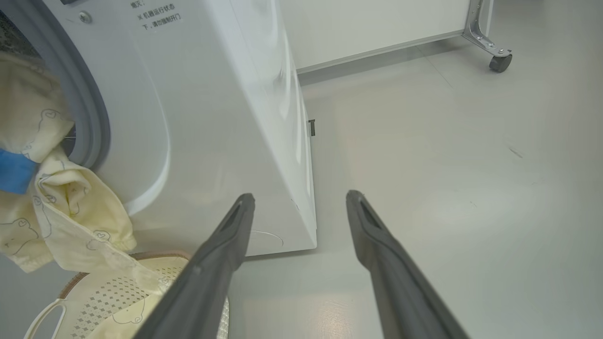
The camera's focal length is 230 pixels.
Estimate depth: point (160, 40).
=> 163 millimeters
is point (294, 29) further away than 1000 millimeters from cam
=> No
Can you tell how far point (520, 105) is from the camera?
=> 579 millimeters
